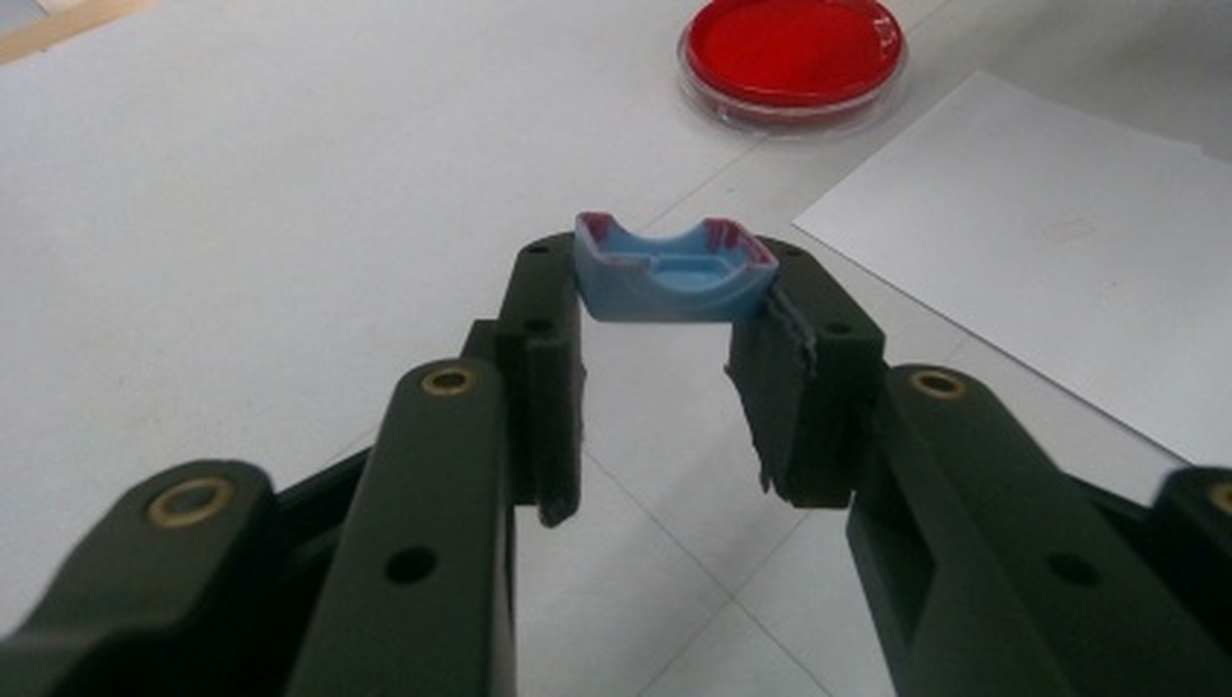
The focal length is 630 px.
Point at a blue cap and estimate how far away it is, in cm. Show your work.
Pixel: (669, 271)
Endpoints: (576, 267), (777, 267)
Apparent size = 777 - 576 = 201 px
Real size ≈ 2.4 cm
Distance = focal length * real size / apparent size = 630 * 2.4 / 201 = 7.5 cm
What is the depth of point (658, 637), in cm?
13.0
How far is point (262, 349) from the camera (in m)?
0.181
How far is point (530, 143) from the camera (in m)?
0.226
